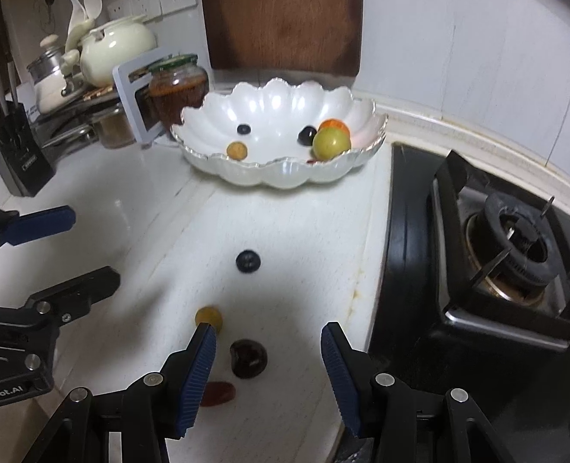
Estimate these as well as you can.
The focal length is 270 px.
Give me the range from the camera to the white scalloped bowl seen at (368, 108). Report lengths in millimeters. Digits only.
350
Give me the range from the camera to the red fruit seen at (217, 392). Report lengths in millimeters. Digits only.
152
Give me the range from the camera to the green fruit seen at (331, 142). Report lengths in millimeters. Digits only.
302
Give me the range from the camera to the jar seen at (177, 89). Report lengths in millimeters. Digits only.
343
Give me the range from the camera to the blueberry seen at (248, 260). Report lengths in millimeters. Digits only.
230
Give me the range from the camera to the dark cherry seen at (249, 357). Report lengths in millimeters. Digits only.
164
